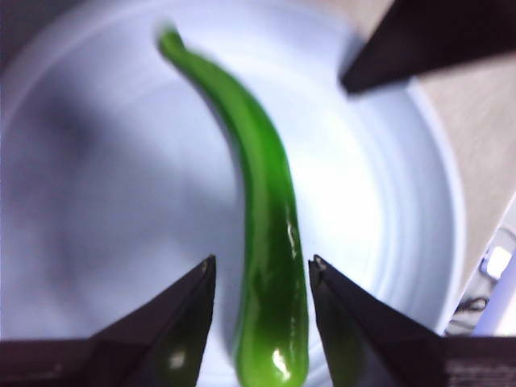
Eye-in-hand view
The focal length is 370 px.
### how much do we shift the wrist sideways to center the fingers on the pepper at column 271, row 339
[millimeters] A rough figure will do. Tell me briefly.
Looks like 4 mm to the right.

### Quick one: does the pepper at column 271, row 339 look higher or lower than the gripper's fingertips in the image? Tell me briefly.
The pepper at column 271, row 339 is lower in the image.

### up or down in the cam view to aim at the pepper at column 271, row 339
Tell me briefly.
I'd say down.

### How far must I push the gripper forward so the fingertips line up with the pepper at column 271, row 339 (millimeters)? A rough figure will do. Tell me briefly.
44 mm more.

